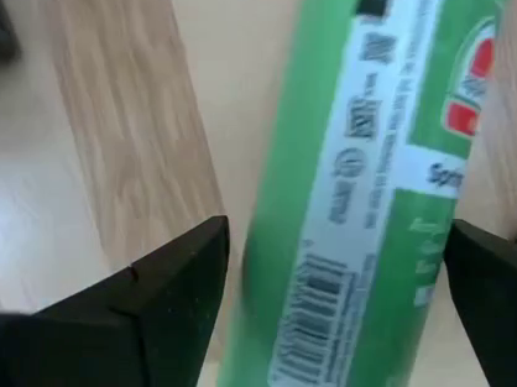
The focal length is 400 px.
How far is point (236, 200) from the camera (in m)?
0.13
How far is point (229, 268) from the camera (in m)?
0.13
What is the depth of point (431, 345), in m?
0.13
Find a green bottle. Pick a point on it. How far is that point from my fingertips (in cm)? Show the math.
Where the fingertips would meet: at (335, 233), depth ≈ 10.9 cm
Green bottle: at (384, 95), depth ≈ 8.3 cm
Ahead = object depth − fingertip depth = 8.3 − 10.9 = -2.6 cm
Right of the fingertips ≈ 0.7 cm
Down from the fingertips ≈ -3.3 cm
Distance = √(ahead² + right² + down²) = √((-2.6)² + 0.7² + (-3.3)²) = 4.3 cm
